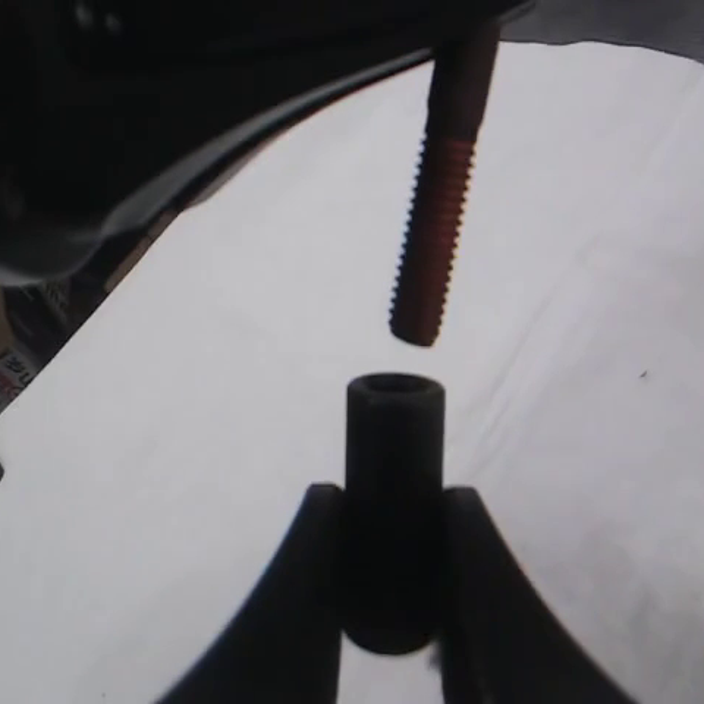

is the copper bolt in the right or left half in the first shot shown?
Right
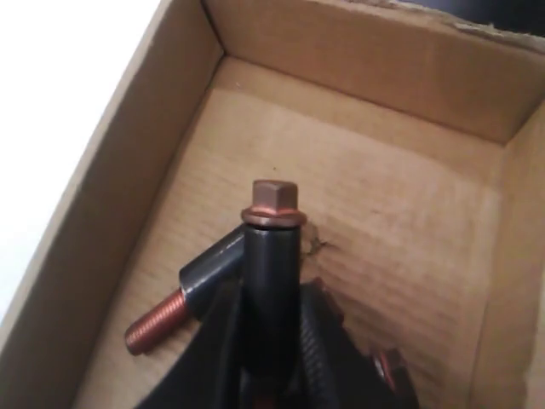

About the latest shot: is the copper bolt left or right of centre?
Left
